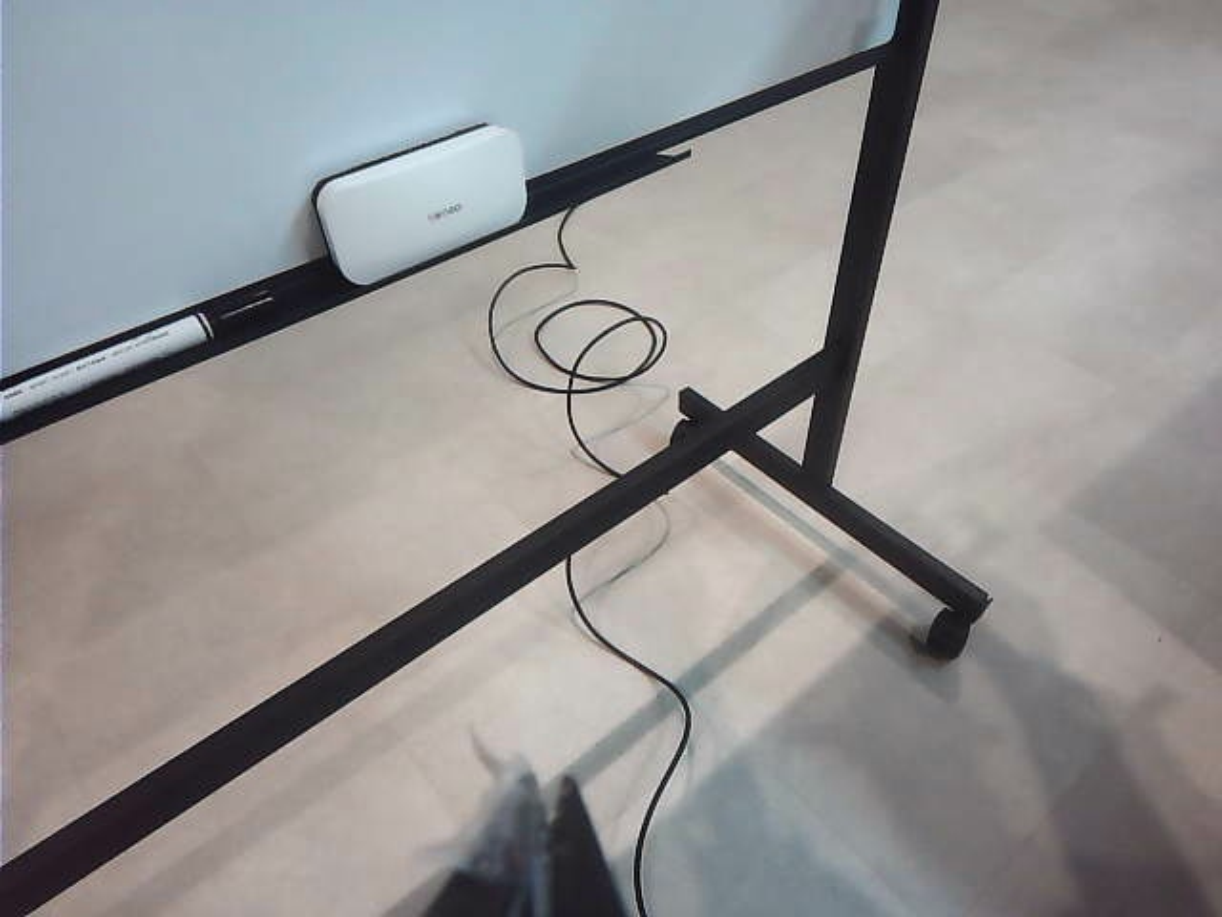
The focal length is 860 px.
**Question:** How far does the small white box at column 396, row 211 extend at its longest?
**Answer:** 13.0 cm

